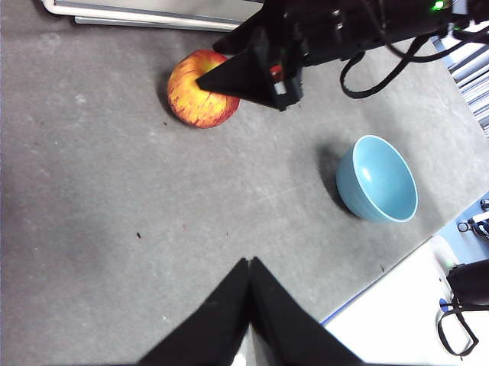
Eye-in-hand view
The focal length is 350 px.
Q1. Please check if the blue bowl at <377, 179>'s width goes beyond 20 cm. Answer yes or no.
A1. no

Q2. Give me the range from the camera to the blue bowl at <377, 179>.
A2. about 508 mm

